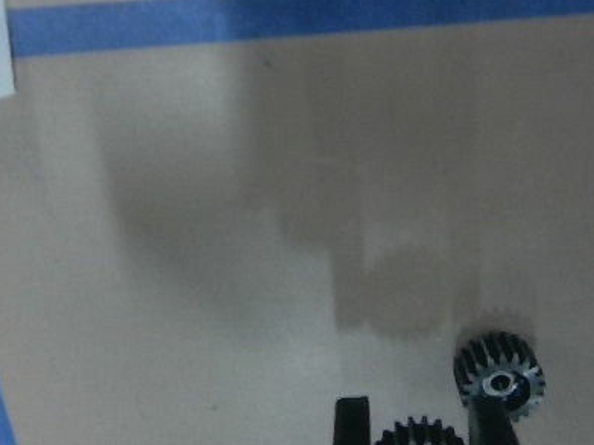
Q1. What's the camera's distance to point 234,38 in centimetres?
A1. 15.2

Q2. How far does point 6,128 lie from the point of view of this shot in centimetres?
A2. 16.1

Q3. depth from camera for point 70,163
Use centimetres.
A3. 16.4

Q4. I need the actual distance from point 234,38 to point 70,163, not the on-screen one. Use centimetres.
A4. 4.7

